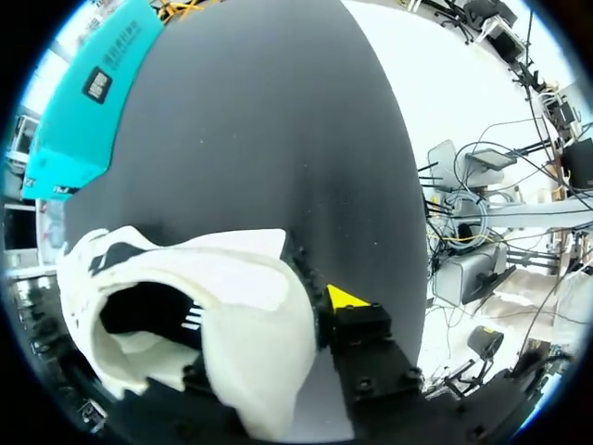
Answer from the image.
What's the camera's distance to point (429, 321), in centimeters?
Along the camera's viewing axis, point (429, 321) is 91.0 centimetres out.
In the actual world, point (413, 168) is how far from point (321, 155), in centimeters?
The straight-line distance between point (413, 168) and point (321, 155) is 10.1 centimetres.
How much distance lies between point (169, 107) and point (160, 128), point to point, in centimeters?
distance from point (169, 107) to point (160, 128) is roughly 3.2 centimetres
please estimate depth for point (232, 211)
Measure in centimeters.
The estimated depth of point (232, 211) from the camera is 17.8 centimetres.
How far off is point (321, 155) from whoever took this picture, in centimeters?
Point (321, 155) is at a depth of 17.8 centimetres.
